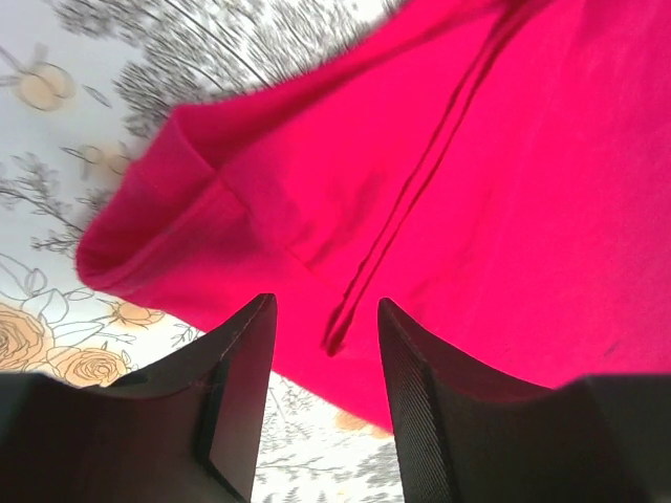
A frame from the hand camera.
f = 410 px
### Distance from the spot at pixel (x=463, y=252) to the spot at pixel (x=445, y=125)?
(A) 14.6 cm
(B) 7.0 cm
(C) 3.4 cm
B

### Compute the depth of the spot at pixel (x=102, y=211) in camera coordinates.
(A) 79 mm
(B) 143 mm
B

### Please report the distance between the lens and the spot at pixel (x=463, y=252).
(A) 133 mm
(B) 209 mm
B

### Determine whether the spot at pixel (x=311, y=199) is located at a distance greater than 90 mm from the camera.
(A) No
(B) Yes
B

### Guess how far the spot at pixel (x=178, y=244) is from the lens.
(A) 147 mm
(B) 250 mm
A

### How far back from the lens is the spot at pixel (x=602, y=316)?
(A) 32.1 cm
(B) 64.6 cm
A

